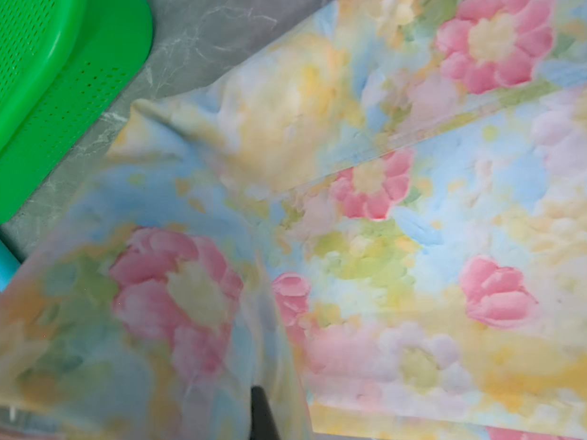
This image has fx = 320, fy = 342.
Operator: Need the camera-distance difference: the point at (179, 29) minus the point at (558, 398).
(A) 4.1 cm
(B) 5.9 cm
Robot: B
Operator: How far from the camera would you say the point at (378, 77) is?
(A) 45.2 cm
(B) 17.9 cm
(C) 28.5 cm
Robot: B
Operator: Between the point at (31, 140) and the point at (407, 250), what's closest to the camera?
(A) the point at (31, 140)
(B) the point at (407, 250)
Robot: B
